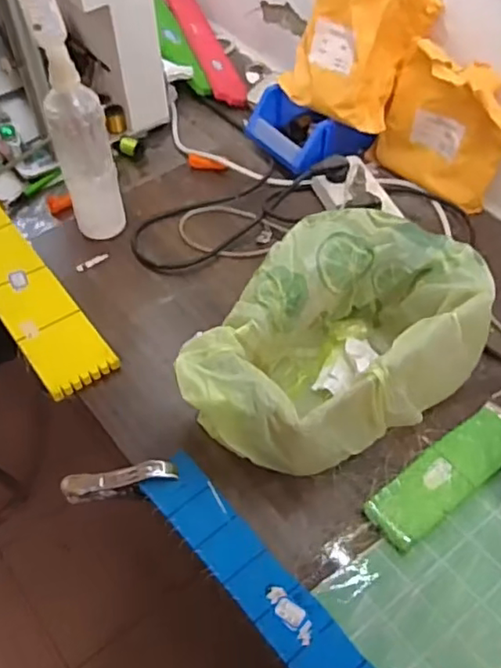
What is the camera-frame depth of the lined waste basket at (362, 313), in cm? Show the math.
Opposite edges: (445, 236), (241, 458)
True size across the line of sight ≈ 30.2 cm
Size in the image = √((445 - 241)² + (458 - 236)²) = 301 px
Focal length ≈ 590 px
Depth = focal length × true size / size in the image = 590 × 30.2 / 301 = 59.2 cm
